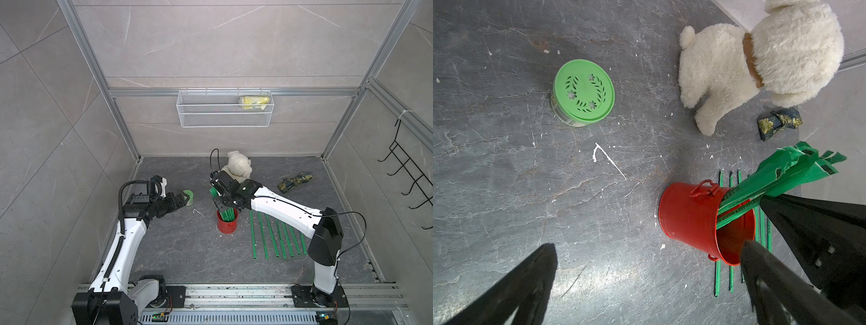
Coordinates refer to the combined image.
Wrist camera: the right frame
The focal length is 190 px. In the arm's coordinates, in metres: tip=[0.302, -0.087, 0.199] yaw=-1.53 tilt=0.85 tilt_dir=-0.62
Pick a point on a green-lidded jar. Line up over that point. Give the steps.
Green-lidded jar: at (584, 93)
Where the gripper would land: (565, 209)
Offset right in the image ≈ 0.000 m
Offset up in the image ≈ 0.124 m
Image right, in the arm's axes = (cos(yaw), sin(yaw)) = (cos(-1.53), sin(-1.53)) = (0.041, -0.999)
Image up, in the arm's axes = (-sin(yaw), cos(yaw)) = (0.999, 0.041)
Move = offset right × image right + offset up × image up = 0.000 × (0.041, -0.999) + 0.124 × (0.999, 0.041) = (0.124, 0.005) m
Goal = tip + move = (0.302, -0.087) + (0.124, 0.005) = (0.426, -0.082) m
Distance to move = √(0.124² + 0.005²) = 0.124 m
Already lined up (within 0.02 m)? 0.124 ≥ 0.02, so no
